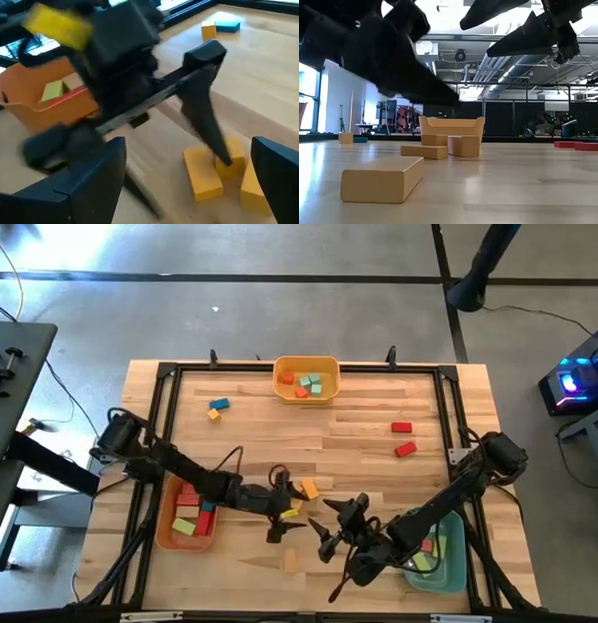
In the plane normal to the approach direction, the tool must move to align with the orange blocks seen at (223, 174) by 1.8 inches right and 3.9 inches down.
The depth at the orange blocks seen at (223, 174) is 9.8 inches.
